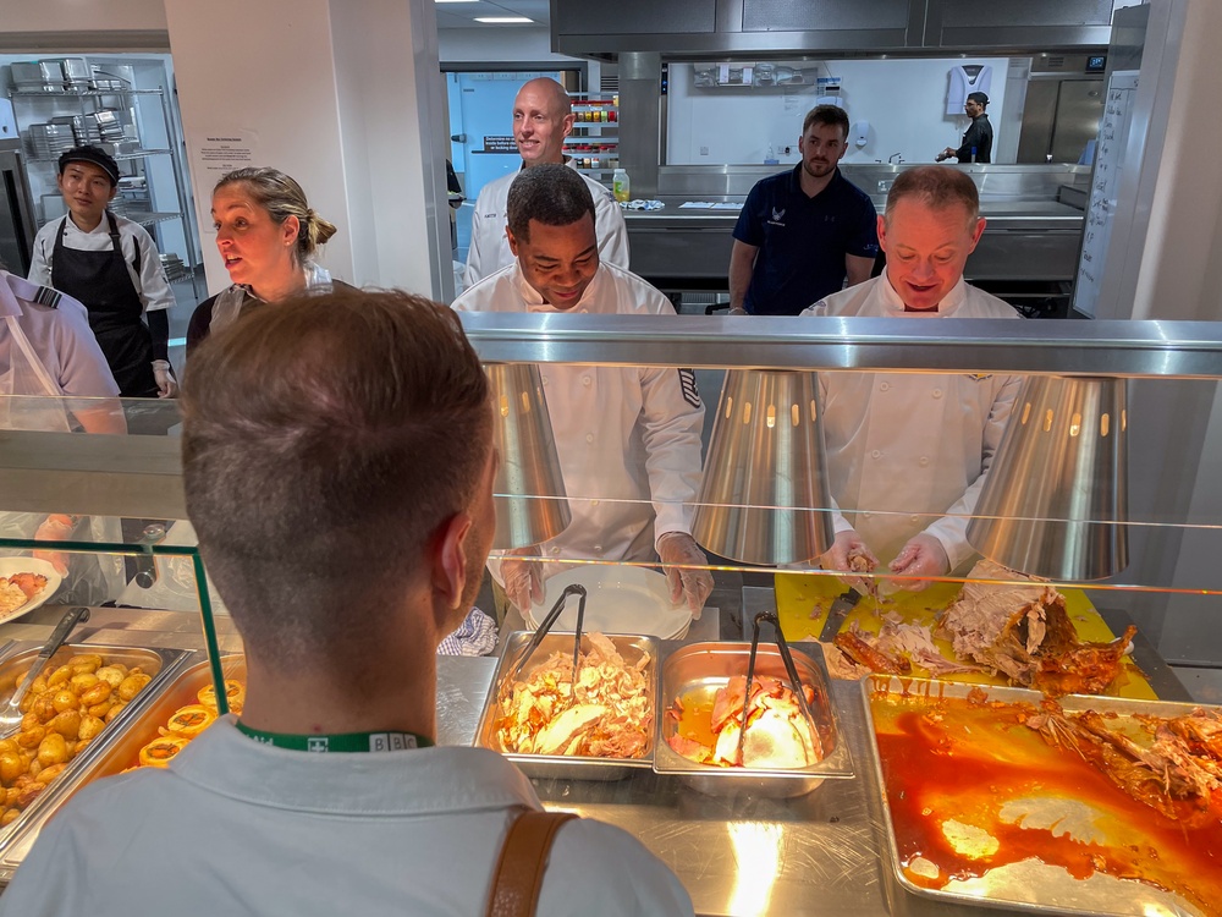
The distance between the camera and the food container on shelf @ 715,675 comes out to 6ft.
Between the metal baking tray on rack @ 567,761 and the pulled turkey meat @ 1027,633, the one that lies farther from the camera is the pulled turkey meat.
